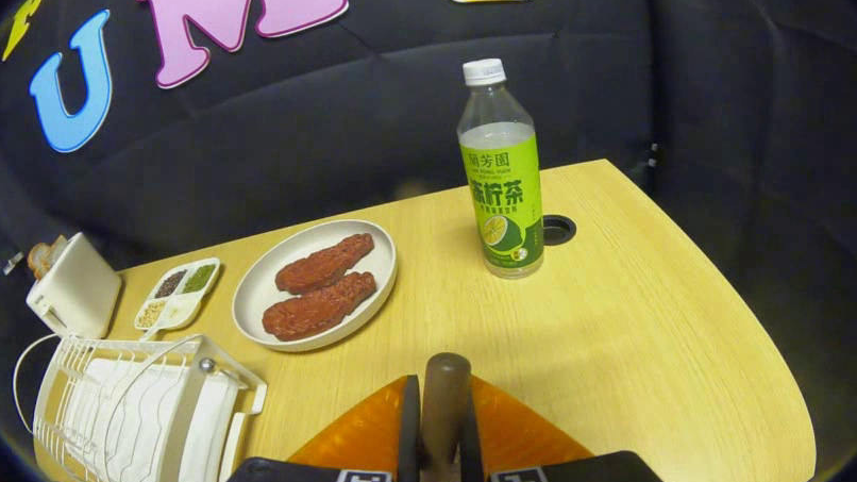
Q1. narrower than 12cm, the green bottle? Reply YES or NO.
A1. YES

